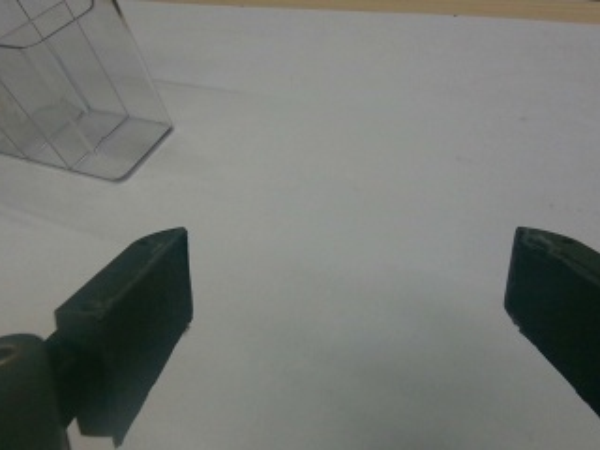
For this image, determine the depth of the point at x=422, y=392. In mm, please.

150

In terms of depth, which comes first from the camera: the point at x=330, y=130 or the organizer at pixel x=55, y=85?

organizer at pixel x=55, y=85

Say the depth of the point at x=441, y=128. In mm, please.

240

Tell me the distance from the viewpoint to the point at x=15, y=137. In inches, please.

10.2

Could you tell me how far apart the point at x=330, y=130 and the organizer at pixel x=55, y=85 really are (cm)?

15.0

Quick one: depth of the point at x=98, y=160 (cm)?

27.1

